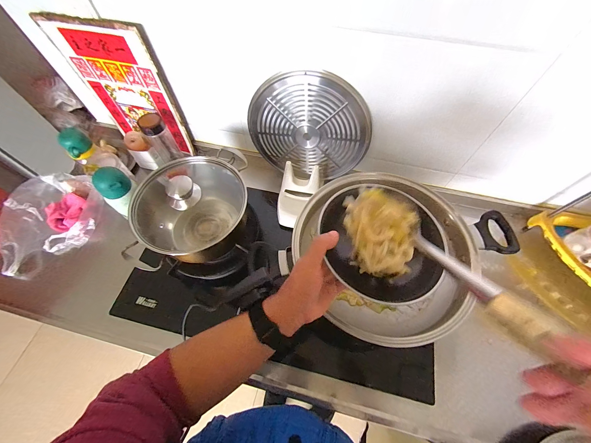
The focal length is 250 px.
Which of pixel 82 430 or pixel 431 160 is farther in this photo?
pixel 431 160

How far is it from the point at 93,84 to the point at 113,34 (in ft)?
0.76

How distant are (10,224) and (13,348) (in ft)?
3.64

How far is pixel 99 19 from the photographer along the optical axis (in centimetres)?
54.0

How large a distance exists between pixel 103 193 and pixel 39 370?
4.915 feet

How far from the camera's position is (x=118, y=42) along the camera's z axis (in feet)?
1.85

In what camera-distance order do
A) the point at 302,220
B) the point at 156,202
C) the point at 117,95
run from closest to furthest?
the point at 302,220 < the point at 156,202 < the point at 117,95

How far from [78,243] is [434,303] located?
0.92m

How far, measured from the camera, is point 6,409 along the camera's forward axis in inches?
51.29

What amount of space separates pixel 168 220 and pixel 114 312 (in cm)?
25.6

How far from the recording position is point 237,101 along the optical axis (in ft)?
3.21

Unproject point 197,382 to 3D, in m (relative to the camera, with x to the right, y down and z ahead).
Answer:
(-0.115, 0.189, 0.295)

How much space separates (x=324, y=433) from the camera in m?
0.35

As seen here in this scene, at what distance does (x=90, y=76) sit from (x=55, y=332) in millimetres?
1426

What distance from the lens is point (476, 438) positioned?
0.51m

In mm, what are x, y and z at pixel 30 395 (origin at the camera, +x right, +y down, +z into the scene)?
(-1426, 939, 1353)

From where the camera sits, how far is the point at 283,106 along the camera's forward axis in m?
0.61

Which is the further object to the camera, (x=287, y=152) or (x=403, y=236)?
(x=287, y=152)

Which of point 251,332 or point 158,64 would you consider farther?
point 158,64

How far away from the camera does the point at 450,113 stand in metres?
0.56

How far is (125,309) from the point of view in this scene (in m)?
0.62

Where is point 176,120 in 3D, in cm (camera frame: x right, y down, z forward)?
(-34.6, -29.5, 73.3)

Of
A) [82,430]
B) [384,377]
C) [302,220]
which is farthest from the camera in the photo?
[384,377]
